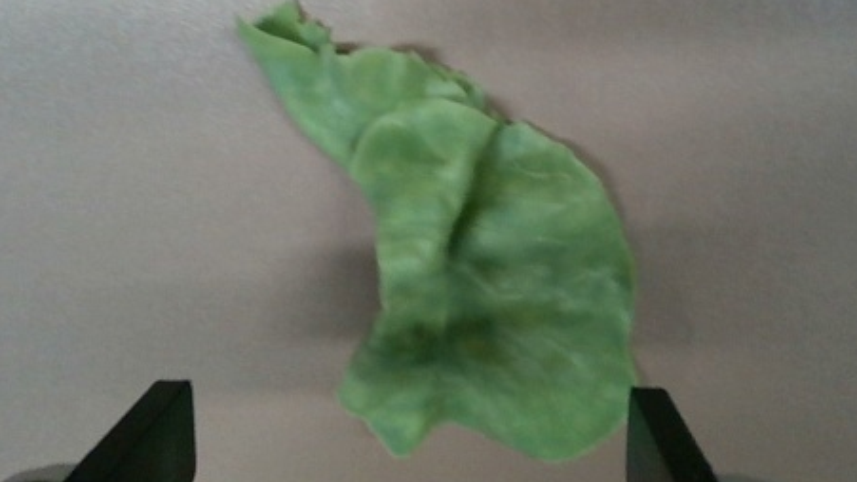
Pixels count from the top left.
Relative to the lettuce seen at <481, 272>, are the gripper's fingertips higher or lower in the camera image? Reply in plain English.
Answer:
In the camera image, the gripper's fingertips appear lower than the lettuce seen at <481, 272>.
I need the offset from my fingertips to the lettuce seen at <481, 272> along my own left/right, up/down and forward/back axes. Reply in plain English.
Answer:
Your fingertips get to the lettuce seen at <481, 272> if you move the hand 0.017 m right, 0.025 m up and 0.035 m forward.
